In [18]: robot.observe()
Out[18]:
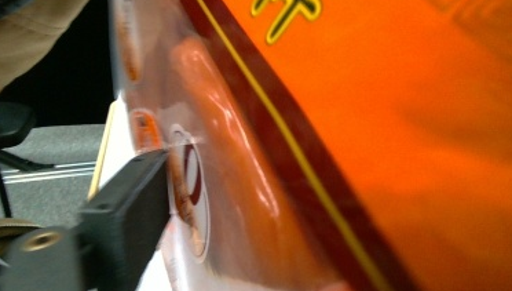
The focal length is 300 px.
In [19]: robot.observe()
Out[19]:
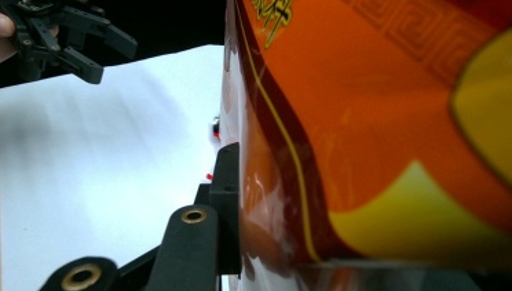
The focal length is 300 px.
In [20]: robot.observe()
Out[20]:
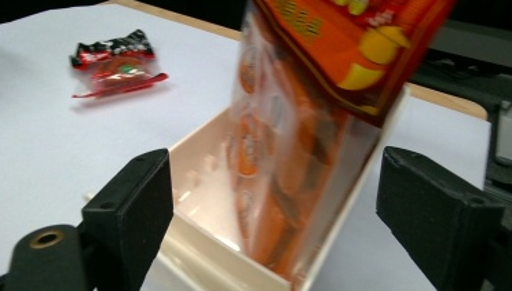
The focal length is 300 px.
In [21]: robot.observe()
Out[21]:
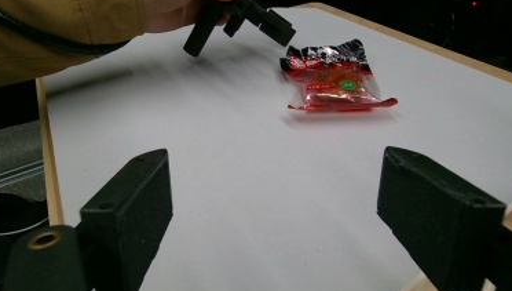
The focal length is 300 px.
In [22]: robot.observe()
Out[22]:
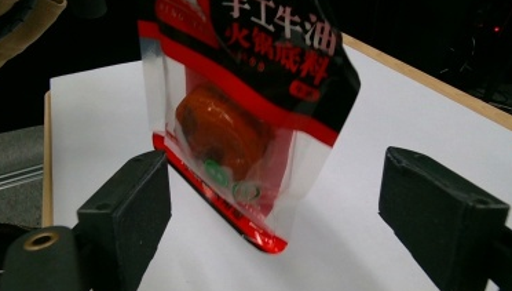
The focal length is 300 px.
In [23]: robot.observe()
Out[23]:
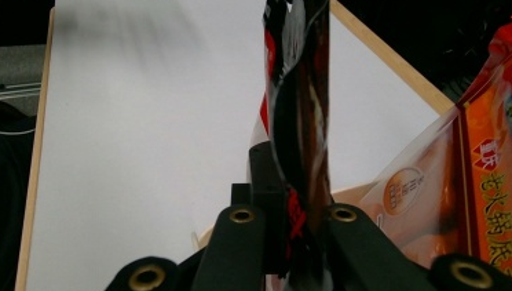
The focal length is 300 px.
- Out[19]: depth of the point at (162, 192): 38 cm.
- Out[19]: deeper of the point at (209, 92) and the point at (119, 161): The point at (209, 92).
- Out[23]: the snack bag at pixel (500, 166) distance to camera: 14 cm.
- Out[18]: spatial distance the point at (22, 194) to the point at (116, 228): 140 cm.
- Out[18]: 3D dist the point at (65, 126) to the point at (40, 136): 12 cm.
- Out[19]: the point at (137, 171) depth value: 40 cm.
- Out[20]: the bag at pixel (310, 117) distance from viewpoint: 14 cm.
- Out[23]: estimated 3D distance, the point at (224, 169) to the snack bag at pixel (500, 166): 24 cm.
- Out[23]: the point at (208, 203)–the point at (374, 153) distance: 21 cm.
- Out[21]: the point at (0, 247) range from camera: 29 cm.
